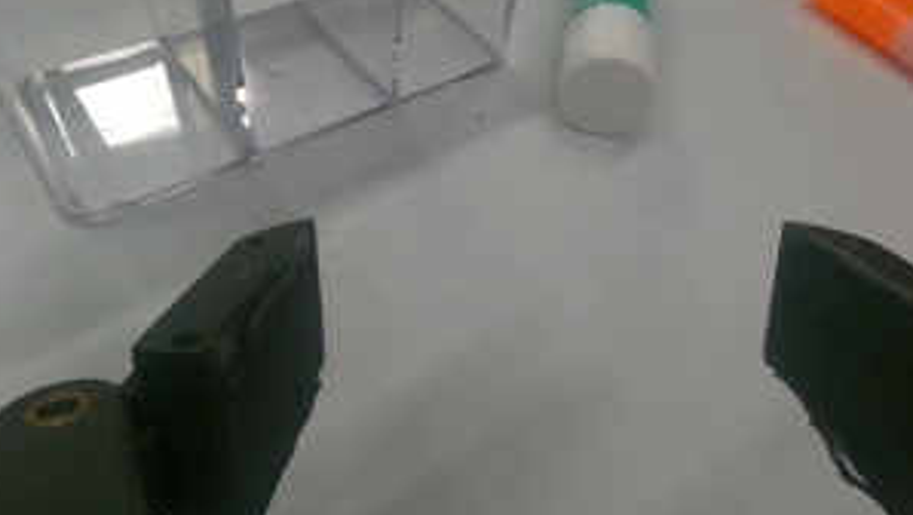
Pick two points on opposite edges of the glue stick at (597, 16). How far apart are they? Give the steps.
Real size ≈ 2.2 cm
Endpoints: (568, 16), (647, 16)
Size in pixels = 647 − 568 = 79 px
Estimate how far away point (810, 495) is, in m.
0.127
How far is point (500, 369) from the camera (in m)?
0.136
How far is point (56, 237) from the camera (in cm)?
14.4
